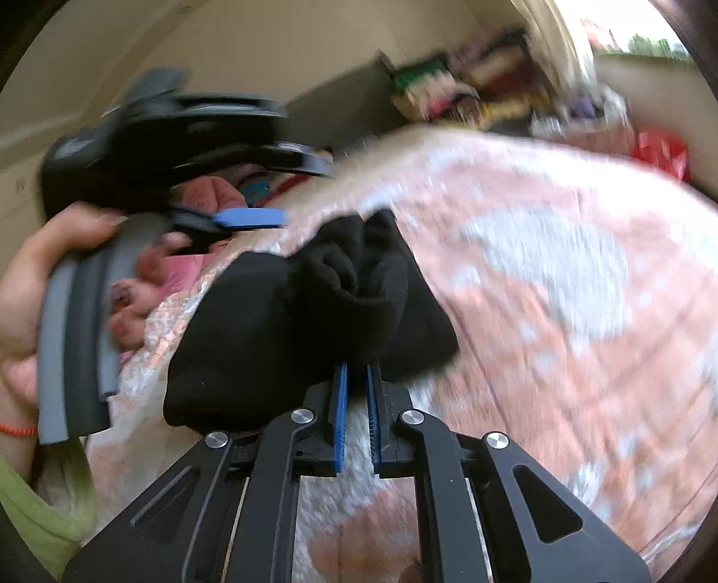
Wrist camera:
Q1. Quick one: depth of the spot at pixel (428, 118) (centimeters)?
A1. 127.1

Q2. Locate a black garment with one point.
A2. (314, 314)

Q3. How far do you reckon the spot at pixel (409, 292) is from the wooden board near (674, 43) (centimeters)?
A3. Not in this picture

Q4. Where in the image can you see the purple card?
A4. No purple card in view

